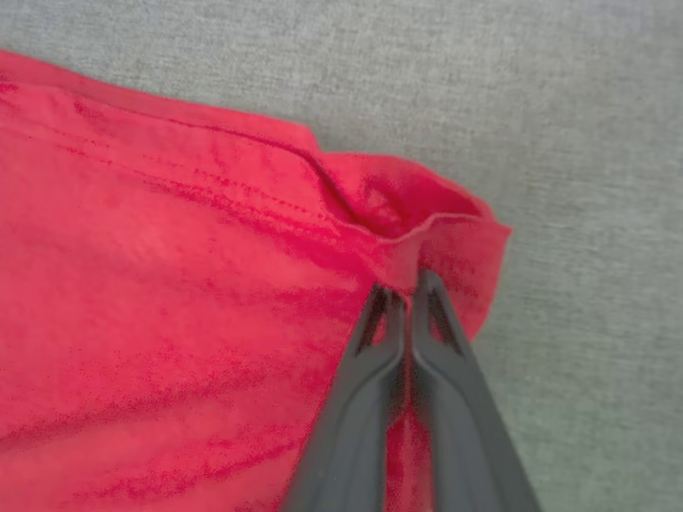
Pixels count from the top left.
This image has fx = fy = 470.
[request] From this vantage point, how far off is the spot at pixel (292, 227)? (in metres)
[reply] 0.141 metres
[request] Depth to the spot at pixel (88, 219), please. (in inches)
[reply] 6.0 inches
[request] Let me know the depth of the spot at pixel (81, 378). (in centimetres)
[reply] 14.6 centimetres
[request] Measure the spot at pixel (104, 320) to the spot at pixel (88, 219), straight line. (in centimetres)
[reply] 3.2 centimetres
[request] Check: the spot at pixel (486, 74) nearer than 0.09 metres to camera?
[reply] no
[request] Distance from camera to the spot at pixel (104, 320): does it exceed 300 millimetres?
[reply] no
